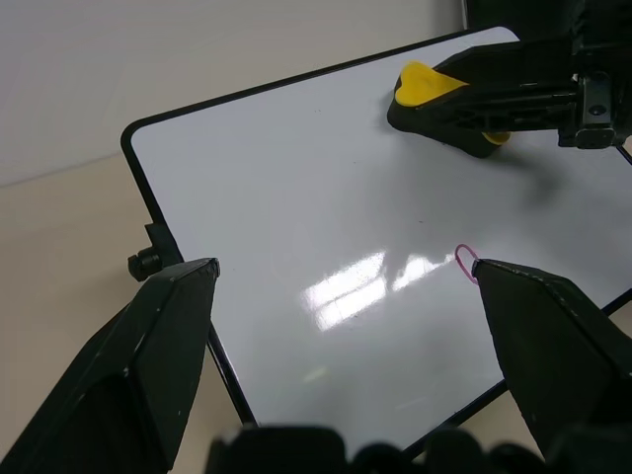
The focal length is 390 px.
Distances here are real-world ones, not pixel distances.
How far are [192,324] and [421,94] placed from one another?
0.190 m

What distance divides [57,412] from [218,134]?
0.174 meters

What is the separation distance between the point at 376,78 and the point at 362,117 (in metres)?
0.034

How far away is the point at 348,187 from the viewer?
21.2cm

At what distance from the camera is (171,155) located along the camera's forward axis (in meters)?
0.198

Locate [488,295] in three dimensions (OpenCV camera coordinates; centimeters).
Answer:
(4.3, 1.5, 9.9)

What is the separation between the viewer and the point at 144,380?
2.44 inches

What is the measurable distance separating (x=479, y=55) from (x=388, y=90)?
2.29 inches

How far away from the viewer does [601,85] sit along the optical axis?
15.9 centimetres

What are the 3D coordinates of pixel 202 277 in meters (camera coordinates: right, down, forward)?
(-0.028, 0.010, 0.093)

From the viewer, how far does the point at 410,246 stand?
205 millimetres

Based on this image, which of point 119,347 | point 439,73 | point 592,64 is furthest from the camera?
point 439,73

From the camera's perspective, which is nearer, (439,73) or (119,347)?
(119,347)

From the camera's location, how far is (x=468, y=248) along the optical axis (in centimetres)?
20.9

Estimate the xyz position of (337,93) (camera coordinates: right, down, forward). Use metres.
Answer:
(0.011, -0.089, 0.237)

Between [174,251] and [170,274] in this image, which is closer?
[170,274]

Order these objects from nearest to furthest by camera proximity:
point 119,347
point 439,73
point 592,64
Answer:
point 119,347
point 592,64
point 439,73

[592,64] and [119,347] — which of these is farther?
[592,64]

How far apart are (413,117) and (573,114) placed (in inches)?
3.19

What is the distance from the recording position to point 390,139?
23.0cm

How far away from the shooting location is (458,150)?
0.762 ft

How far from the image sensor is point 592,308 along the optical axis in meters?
0.070

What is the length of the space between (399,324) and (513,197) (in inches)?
4.27
